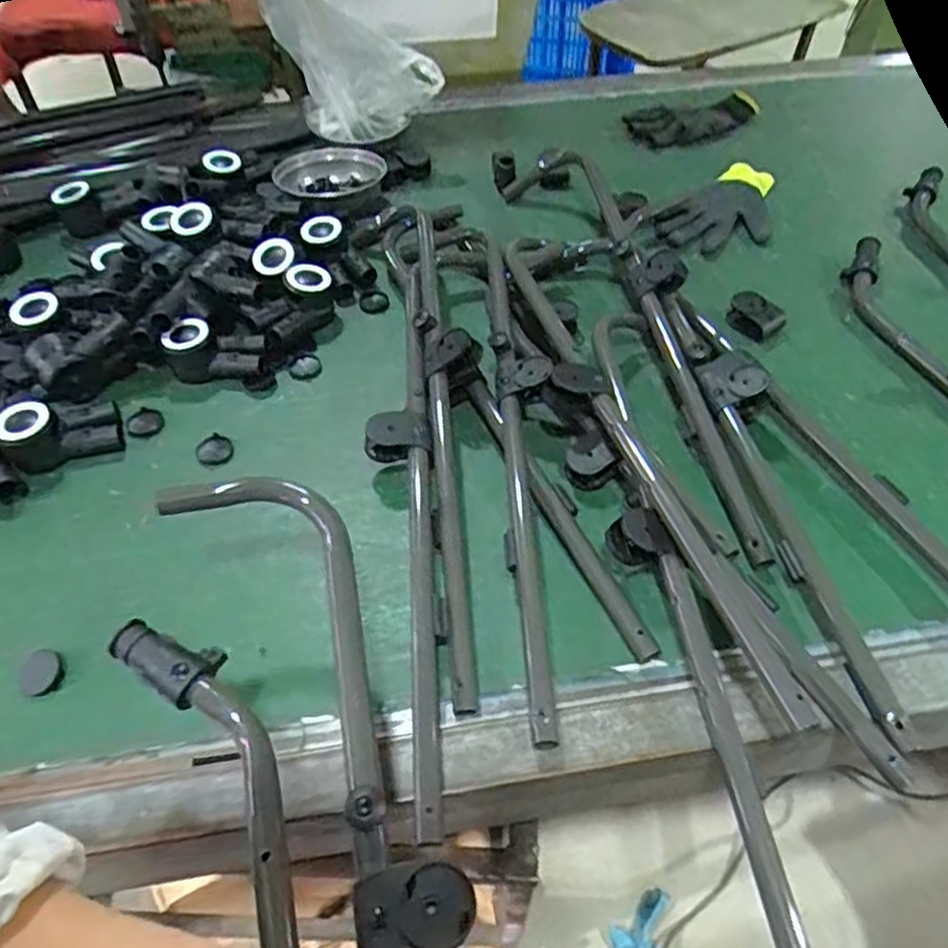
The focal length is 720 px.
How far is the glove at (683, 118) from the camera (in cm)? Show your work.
Opposite edges: (627, 134), (759, 110)
Real size ≈ 21.3 cm
Size in the image = sqrt((759 - 627)^2 + (134 - 110)^2) = 134 px
Depth = focal length * real size / size in the image = 720 * 21.3 / 134 = 114.4 cm
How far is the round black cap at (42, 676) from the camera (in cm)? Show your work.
Opposite edges: (41, 649), (41, 697)
Real size ≈ 3.7 cm
Size in the image = 697 - 649 = 48 px
Depth = focal length * real size / size in the image = 720 * 3.7 / 48 = 55.5 cm
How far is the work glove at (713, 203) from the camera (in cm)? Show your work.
Opposite edges: (652, 215), (769, 215)
Real size ≈ 15.6 cm
Size in the image = 769 - 652 = 117 px
Depth = focal length * real size / size in the image = 720 * 15.6 / 117 = 96.0 cm
